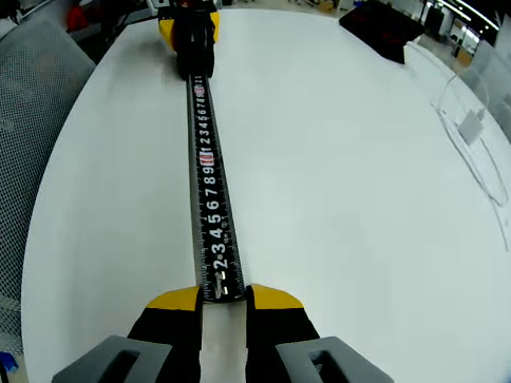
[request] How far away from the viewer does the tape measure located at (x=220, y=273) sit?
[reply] Around 12.0 cm
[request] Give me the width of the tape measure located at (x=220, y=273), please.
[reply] Around 2.6 cm
